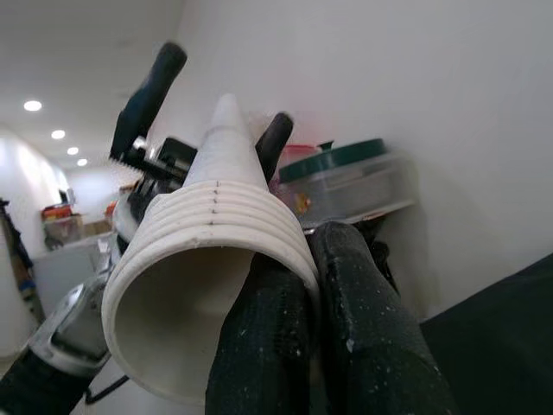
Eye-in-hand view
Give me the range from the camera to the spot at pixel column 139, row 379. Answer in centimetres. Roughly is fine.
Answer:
8 centimetres
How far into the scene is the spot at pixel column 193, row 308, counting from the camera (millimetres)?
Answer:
96 millimetres
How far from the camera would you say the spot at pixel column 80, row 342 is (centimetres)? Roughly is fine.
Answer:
31 centimetres
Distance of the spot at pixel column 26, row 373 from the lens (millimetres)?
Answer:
304 millimetres
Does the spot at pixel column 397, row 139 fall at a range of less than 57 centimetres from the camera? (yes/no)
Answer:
no
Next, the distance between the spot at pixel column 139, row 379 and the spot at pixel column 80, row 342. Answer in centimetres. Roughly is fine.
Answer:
29 centimetres
